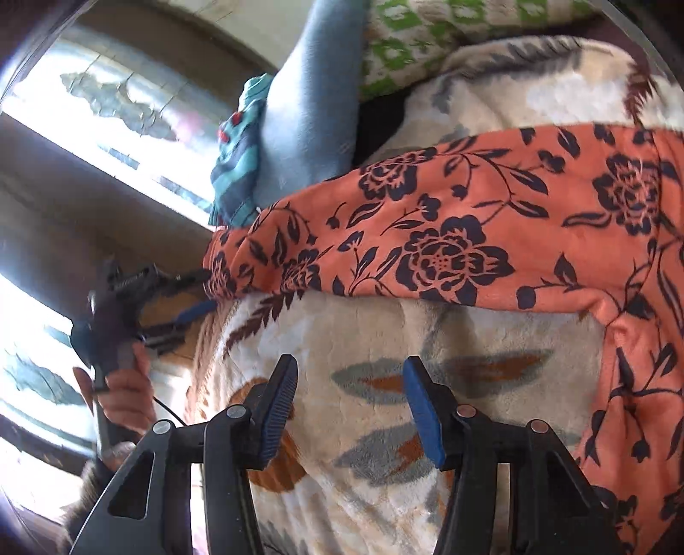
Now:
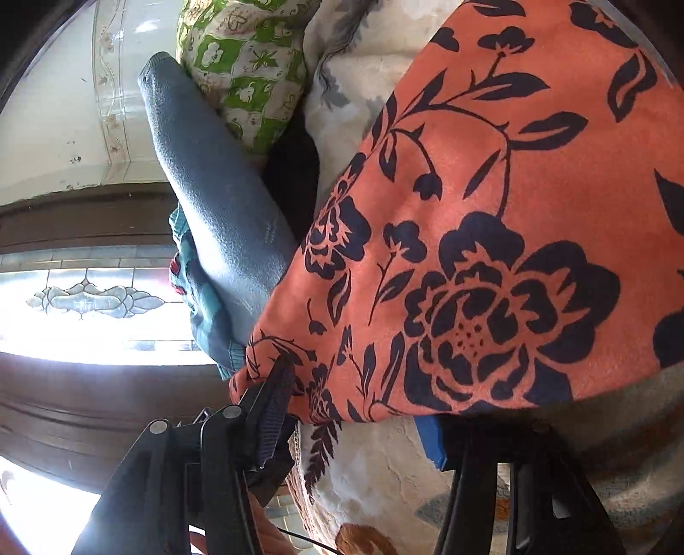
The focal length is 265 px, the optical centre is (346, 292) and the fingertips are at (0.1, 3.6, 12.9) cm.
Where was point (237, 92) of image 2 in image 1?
[387, 47]
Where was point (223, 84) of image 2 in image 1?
[383, 35]
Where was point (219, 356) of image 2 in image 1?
[230, 203]
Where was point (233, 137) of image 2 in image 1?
[361, 72]
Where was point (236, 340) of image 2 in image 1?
[253, 199]
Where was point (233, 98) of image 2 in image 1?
[381, 48]
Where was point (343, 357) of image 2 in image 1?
[347, 247]
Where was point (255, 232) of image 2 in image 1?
[333, 140]
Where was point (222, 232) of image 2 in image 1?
[310, 123]
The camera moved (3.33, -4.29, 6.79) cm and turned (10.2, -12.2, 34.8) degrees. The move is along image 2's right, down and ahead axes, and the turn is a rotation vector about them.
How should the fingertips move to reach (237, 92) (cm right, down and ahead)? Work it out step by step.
In image 1: (387, 47)
Lens distortion: too large to triangulate
Depth: about 16.6 cm
Right of the camera: about -9.5 cm
Down from the camera: about -17.4 cm
Offset = (right, down, depth) - fingertips = (-9.5, -17.4, 16.6) - (0.1, 3.6, 12.9) = (-9.6, -21.0, 3.7) cm
Is that point where the fingertips would close? no
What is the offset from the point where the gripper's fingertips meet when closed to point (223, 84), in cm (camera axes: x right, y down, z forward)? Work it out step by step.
In image 1: (383, 35)
Lens distortion: too large to triangulate
Depth: about 15.7 cm
Right of the camera: about -10.8 cm
Down from the camera: about -18.2 cm
Offset = (right, down, depth) - fingertips = (-10.8, -18.2, 15.7) - (0.1, 3.6, 12.9) = (-10.9, -21.8, 2.8) cm
Is that point where the fingertips would close? no
